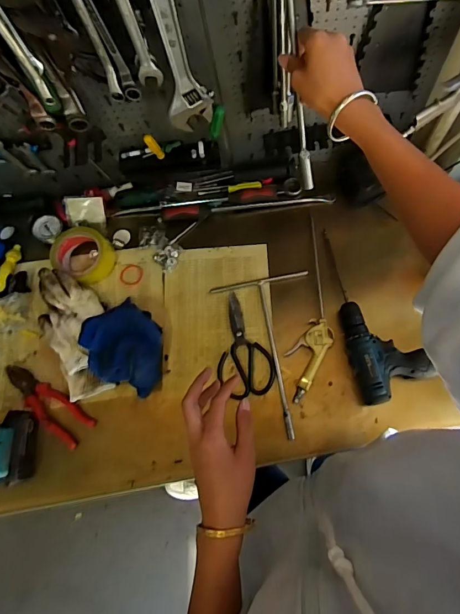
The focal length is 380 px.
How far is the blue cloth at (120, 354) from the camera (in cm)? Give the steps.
Opposite edges: (137, 306), (137, 396)
Physical span parallel to the image plane ≈ 16.3 cm
Span in the image = 396 − 306 = 90 px
Depth = focal length × physical span ÷ span in the image = 380 × 16.3 ÷ 90 = 68.8 cm
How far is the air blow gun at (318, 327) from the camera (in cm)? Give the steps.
Opposite edges: (310, 213), (295, 403)
Physical span parallel to the image plane ≈ 37.2 cm
Span in the image = √((310 − 295)² + (403 − 213)²) = 191 px
Depth = focal length × physical span ÷ span in the image = 380 × 37.2 ÷ 191 = 74.0 cm
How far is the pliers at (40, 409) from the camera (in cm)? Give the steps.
Opposite edges: (13, 365), (88, 426)
Physical span parallel to the image plane ≈ 17.3 cm
Span in the image = √((88 − 13)² + (426 − 365)²) = 97 px
Depth = focal length × physical span ÷ span in the image = 380 × 17.3 ÷ 97 = 67.8 cm
